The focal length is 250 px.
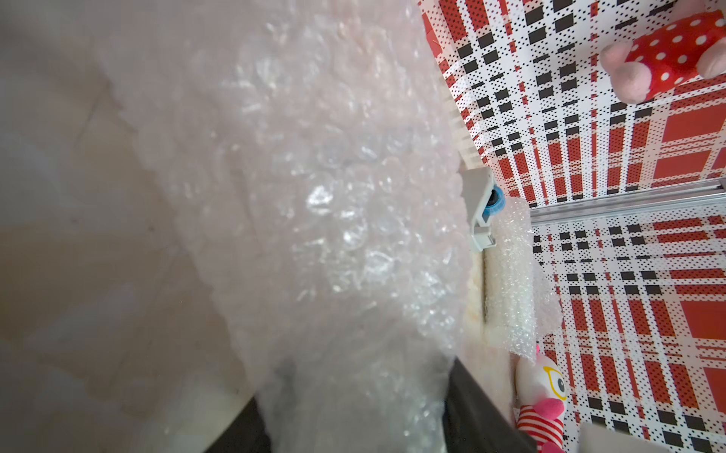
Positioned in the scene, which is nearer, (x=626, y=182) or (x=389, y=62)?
(x=389, y=62)

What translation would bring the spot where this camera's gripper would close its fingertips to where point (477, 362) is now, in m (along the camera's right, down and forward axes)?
(0.148, 0.121, 0.240)

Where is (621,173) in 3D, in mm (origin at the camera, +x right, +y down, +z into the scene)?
(585, -108, 579)

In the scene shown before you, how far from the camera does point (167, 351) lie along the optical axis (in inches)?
3.48

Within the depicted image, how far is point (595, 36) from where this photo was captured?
1.262ft

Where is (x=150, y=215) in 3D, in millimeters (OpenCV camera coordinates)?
(-75, -3, 89)

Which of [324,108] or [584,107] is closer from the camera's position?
[324,108]

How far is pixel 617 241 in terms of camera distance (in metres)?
0.632

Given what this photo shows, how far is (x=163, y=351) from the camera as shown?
8.8 cm

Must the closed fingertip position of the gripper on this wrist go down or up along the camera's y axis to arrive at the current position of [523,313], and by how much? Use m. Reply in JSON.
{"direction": "down", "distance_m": 0.076}

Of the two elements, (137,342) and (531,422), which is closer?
(137,342)

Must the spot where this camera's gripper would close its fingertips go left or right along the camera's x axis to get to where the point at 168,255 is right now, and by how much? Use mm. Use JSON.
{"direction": "left", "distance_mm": 71}

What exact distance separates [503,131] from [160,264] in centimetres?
62.6

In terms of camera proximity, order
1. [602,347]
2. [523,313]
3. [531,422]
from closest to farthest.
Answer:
[523,313], [531,422], [602,347]

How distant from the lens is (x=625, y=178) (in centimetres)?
58.7

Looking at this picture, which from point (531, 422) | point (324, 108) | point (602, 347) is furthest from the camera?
point (602, 347)

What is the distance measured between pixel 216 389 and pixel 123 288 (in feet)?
0.158

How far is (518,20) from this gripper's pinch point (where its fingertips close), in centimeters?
50.7

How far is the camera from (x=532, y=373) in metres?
0.466

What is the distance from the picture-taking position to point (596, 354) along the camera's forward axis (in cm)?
59.1

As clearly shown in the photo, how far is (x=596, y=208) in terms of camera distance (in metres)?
0.648

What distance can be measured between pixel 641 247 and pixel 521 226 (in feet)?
1.360

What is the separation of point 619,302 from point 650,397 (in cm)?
17.9

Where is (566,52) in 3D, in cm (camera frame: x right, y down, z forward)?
(32.6, -25.9, 41.0)

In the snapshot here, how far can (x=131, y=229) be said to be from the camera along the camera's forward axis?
85 millimetres

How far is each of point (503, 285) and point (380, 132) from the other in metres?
0.415
